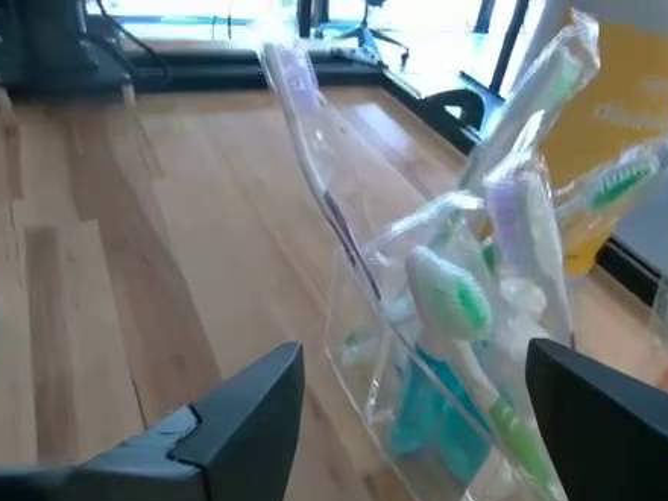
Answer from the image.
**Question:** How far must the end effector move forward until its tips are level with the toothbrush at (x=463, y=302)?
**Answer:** Around 3.0 cm.

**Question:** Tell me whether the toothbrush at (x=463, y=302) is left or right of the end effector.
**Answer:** Right.

